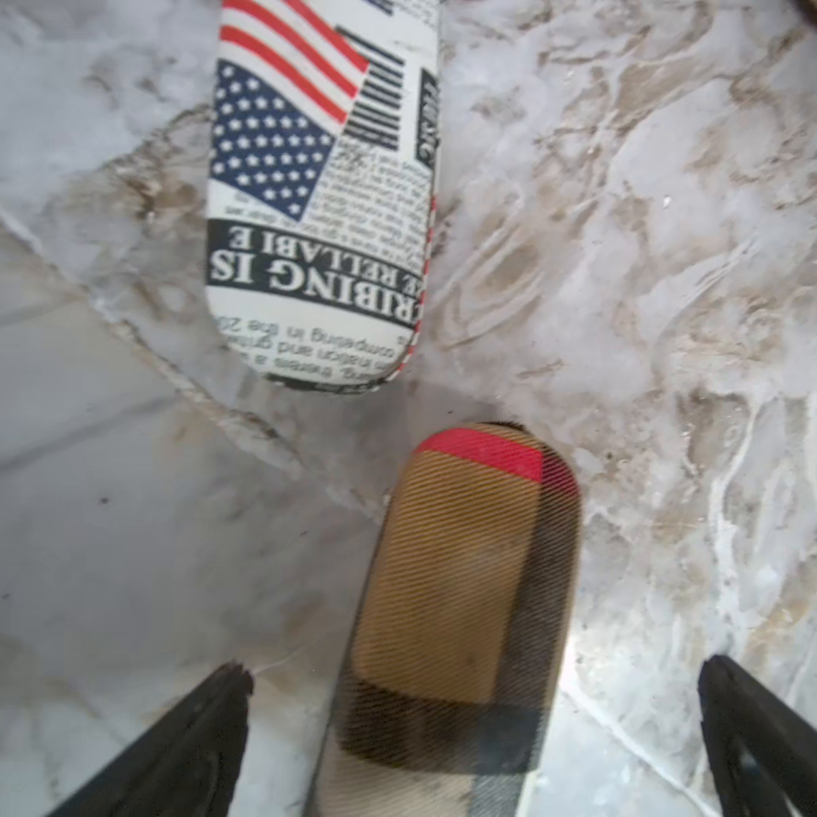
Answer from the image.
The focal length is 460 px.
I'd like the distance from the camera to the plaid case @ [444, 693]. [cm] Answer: 12.0 centimeters.
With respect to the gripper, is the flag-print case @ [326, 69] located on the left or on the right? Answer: Left.
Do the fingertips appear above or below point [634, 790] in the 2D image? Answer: Above.
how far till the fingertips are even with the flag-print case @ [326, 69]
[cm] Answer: 8.9 centimeters.
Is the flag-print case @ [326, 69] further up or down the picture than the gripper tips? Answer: Up.
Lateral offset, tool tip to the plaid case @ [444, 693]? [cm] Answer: Left by 0.7 centimeters.
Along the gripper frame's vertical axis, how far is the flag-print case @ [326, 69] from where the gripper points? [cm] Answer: Up by 11.2 centimeters.
